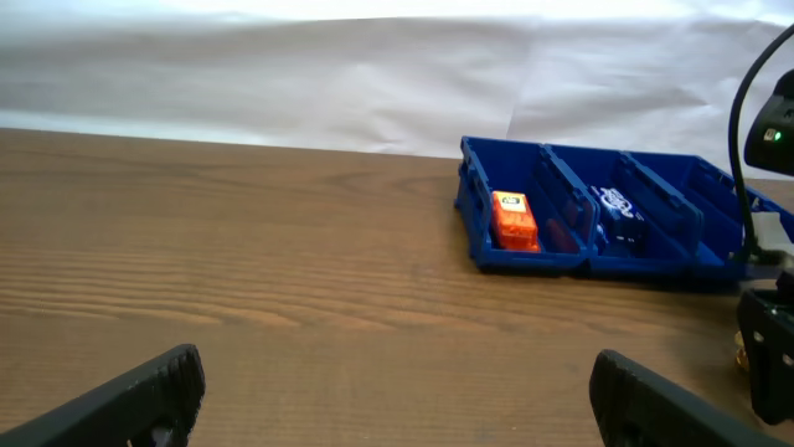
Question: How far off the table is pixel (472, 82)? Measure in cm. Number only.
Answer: 12.0

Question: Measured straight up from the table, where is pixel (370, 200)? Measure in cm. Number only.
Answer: 0.0

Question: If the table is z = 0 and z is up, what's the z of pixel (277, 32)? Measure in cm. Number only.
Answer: 16.1

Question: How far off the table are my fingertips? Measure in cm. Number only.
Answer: 16.3

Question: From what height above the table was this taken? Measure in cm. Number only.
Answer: 24.5

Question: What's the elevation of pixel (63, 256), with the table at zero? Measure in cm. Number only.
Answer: 0.0

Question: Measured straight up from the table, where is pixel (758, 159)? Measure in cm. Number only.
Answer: 16.0

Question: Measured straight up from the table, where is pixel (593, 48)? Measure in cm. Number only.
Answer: 17.9

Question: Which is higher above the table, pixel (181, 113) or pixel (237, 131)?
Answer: pixel (181, 113)

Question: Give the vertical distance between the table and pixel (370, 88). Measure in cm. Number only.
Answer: 9.8

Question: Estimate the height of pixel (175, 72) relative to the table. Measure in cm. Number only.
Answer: 9.7

